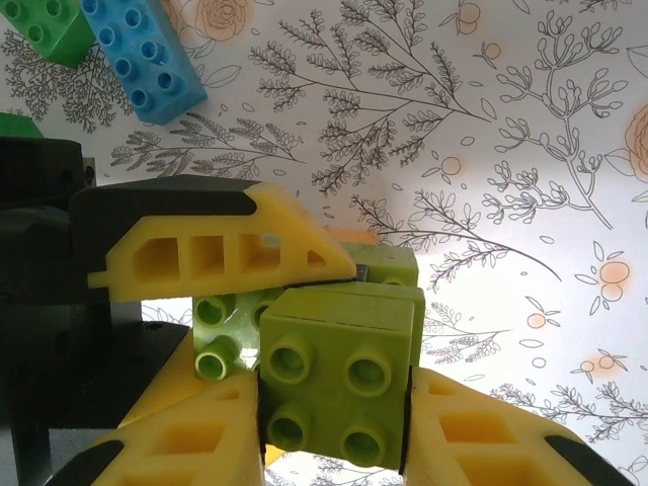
- Please work out how wide the lime-green four-stud brick at x=339, y=380 is. Roughly is fine.
- approximately 32 millimetres
- Quick one: the lime-green four-stud brick at x=339, y=380 or the blue brick at x=142, y=51, which is farther out from the camera?
- the blue brick
